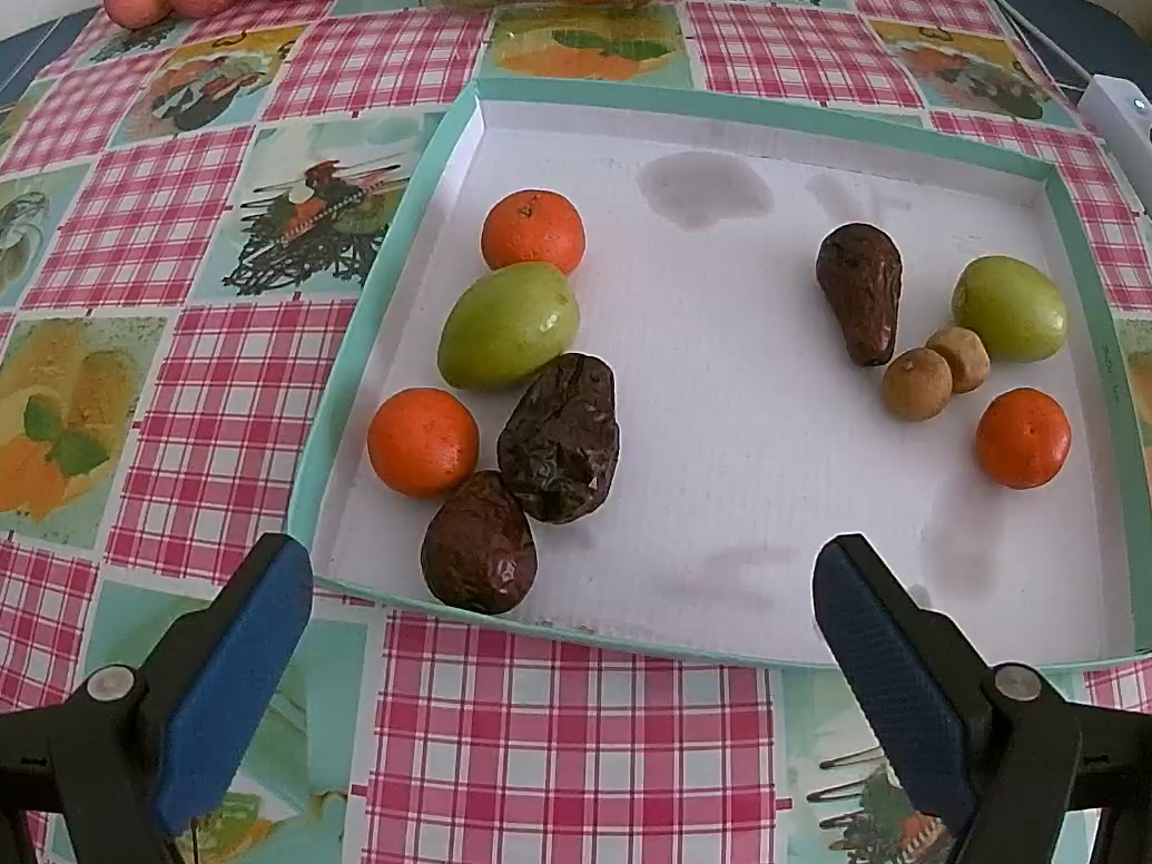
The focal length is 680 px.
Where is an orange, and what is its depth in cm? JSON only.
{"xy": [422, 442], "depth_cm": 20.7}
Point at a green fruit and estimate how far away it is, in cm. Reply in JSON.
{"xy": [514, 316], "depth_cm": 22.3}
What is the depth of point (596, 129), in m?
0.313
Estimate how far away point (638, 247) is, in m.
0.278
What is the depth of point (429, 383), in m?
0.250
